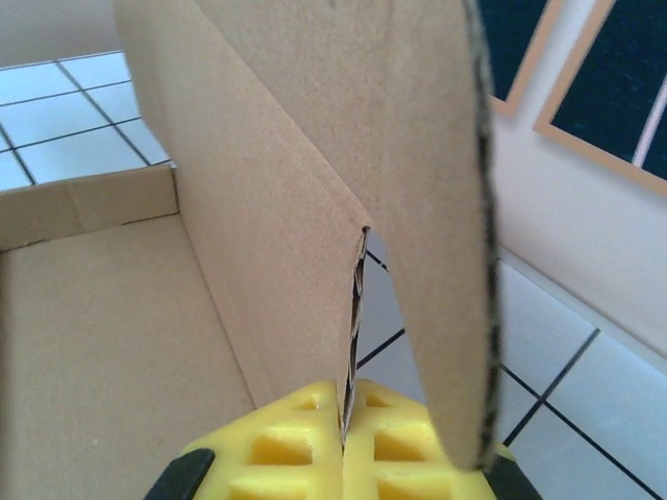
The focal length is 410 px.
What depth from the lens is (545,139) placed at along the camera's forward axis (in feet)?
1.140

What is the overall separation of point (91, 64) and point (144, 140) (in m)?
0.222

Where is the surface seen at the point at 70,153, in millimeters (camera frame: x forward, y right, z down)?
(424, -273, -105)

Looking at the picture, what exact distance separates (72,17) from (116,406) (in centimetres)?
61.2

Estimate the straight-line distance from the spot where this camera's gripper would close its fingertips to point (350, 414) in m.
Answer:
0.020

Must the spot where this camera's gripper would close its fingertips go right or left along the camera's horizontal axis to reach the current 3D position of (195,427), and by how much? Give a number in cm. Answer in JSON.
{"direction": "left", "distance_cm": 8.5}

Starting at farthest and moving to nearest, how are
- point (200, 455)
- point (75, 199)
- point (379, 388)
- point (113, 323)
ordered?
point (75, 199), point (113, 323), point (379, 388), point (200, 455)

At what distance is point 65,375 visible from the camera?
0.260 metres

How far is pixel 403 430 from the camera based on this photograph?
2.78 inches

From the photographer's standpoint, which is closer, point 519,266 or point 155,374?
point 155,374

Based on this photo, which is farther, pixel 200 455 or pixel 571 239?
pixel 571 239

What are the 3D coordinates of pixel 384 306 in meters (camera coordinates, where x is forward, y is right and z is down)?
(0.329, 0.041, 0.042)

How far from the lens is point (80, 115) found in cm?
47.8

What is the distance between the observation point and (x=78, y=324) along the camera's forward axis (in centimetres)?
28.3

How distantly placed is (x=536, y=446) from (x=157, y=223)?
1.083ft

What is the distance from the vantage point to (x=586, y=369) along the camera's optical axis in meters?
0.307

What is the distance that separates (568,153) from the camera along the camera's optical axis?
0.338 metres

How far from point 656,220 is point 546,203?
0.082m

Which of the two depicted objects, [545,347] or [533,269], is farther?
[533,269]

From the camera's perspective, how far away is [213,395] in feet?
0.851

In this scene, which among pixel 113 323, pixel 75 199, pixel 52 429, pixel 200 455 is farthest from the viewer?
pixel 75 199

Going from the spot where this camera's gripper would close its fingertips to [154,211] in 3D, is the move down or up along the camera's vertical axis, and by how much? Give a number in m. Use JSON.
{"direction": "up", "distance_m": 0.071}

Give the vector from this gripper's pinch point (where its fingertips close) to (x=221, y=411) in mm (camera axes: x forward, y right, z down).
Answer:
(160, -71, 63)

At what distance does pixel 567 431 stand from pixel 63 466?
31.0 cm

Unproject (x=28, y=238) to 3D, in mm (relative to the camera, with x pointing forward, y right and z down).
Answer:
(318, -237, -13)

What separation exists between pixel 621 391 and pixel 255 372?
0.866 ft

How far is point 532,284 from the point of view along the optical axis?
36.3 cm
